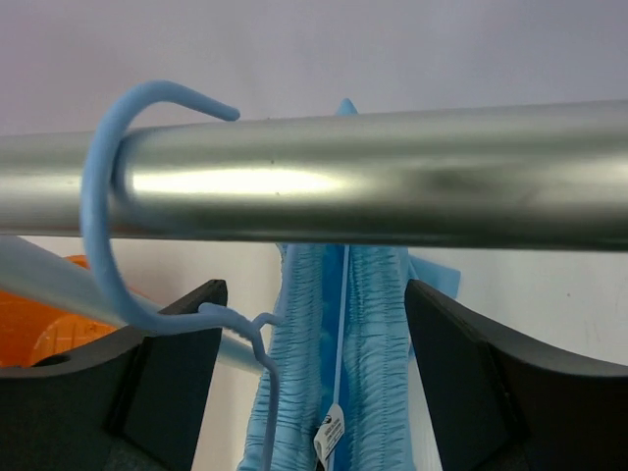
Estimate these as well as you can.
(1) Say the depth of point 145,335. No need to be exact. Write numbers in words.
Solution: Nine centimetres.
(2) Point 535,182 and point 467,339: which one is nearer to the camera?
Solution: Point 535,182.
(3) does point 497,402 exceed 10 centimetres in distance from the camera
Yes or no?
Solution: No.
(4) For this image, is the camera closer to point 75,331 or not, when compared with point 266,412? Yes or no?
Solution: No.
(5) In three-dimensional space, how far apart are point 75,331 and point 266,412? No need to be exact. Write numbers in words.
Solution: Fifty-one centimetres.
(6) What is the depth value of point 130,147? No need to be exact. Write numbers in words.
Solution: Six centimetres.
